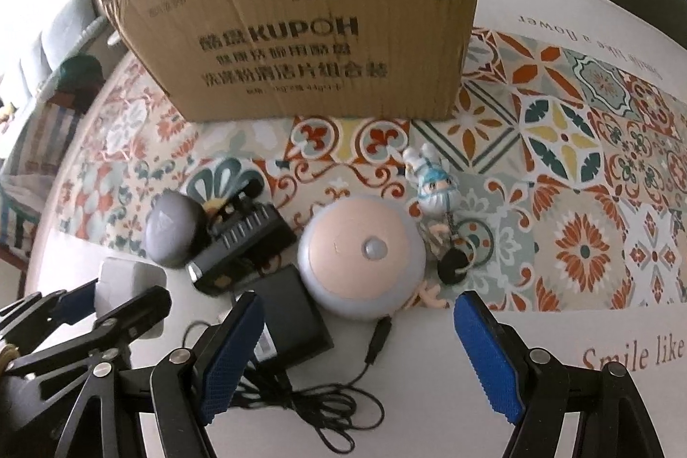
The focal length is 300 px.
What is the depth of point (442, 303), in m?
0.17
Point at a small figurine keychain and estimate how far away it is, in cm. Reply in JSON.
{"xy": [435, 184], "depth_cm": 17.0}
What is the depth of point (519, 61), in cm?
23.9
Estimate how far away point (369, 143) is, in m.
0.21
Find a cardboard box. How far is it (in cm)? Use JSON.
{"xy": [336, 5], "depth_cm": 12.4}
